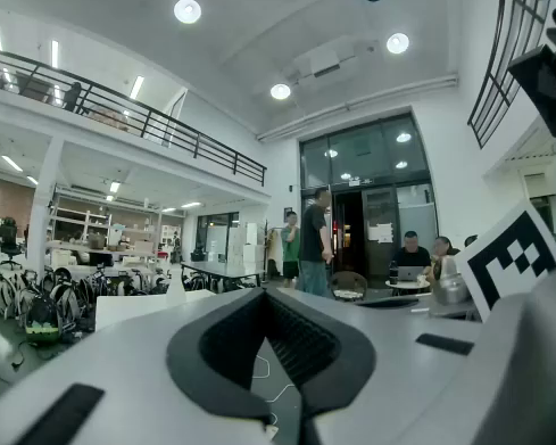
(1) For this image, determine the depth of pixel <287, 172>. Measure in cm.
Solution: about 523 cm
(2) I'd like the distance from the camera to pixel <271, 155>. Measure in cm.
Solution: about 562 cm
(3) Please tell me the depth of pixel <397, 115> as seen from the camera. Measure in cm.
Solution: about 384 cm
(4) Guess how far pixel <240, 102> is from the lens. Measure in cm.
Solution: about 446 cm
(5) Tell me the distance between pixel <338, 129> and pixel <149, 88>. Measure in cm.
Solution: about 609 cm
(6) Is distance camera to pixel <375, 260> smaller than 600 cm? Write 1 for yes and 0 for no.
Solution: 1
